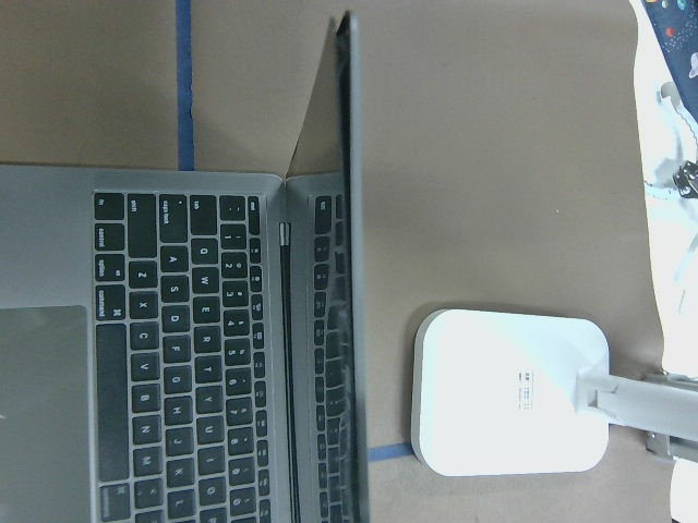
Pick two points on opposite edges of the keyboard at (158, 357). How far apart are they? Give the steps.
Real span ≈ 10.5 cm
Edges: (95, 358), (268, 356)
Span in pixels = √((268 - 95)² + (358 - 356)²) = 173 px
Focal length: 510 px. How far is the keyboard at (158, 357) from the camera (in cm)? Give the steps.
Distance = focal length × real span / span in pixels = 510 × 10.5 / 173 = 31.0 cm
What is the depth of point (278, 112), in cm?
36.2
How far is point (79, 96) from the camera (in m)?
0.320
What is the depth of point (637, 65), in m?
0.479
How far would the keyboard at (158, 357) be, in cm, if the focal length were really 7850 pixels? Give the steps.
Distance = focal length × real span / span in pixels = 7850 × 10.5 / 173 = 476.4 cm
